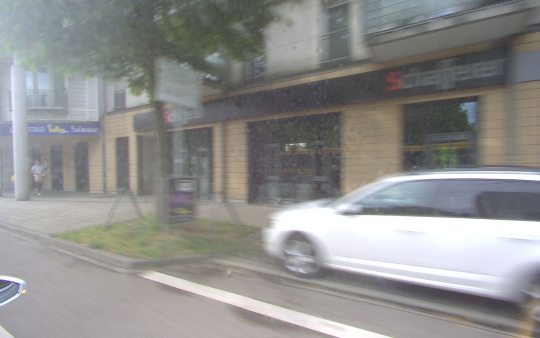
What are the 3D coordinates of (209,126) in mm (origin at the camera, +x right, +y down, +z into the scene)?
(-2490, -1884, 11331)

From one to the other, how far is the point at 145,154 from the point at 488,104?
14.1m

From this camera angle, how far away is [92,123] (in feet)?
50.4

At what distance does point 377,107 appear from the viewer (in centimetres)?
791

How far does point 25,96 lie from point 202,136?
26.2 ft

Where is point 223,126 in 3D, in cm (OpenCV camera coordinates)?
(-184, -180, 1085)

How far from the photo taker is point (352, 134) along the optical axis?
8.31 m

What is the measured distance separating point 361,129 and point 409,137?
12.0m

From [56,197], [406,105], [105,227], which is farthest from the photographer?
[56,197]

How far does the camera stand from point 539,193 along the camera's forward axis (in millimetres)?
2664

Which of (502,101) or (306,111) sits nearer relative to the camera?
(502,101)

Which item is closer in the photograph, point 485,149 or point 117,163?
point 485,149

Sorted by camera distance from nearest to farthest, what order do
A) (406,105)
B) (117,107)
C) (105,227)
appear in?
(105,227) → (406,105) → (117,107)

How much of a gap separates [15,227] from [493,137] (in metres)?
12.0

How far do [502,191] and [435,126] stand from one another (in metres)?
13.5

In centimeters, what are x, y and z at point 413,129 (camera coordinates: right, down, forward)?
(809, -240, 1557)

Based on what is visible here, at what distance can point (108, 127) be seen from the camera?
604 inches

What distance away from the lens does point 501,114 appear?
6.48 meters

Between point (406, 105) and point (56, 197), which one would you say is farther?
point (56, 197)

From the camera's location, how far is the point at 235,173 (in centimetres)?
1068

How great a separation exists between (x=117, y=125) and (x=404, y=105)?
45.7 feet

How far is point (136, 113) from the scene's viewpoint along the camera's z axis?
1398cm

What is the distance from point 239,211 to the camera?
8.80 m
